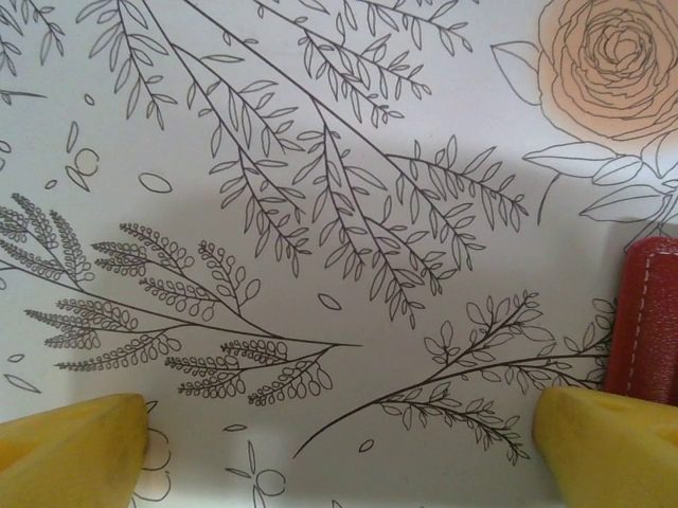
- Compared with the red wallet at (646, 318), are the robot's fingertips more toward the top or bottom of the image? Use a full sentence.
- The robot's fingertips are closer to the bottom edge than the red wallet at (646, 318).
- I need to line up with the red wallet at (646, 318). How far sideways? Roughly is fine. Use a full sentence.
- The TCP must translate sideways to align with the red wallet at (646, 318), by 6 cm to the right.
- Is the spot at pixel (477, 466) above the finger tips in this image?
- No.
